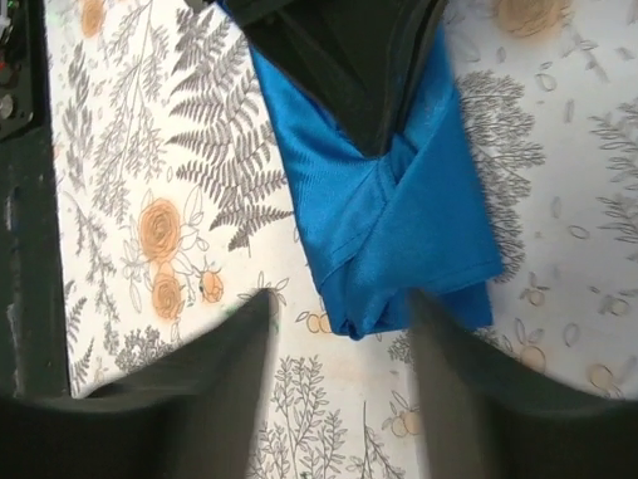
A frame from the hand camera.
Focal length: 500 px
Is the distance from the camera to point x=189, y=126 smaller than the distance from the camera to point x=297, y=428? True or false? false
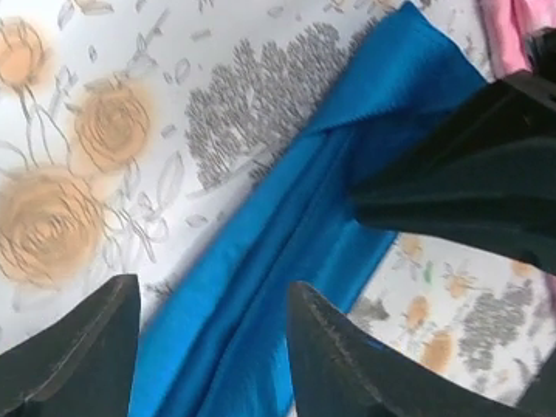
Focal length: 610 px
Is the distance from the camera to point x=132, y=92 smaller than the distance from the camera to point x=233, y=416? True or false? true
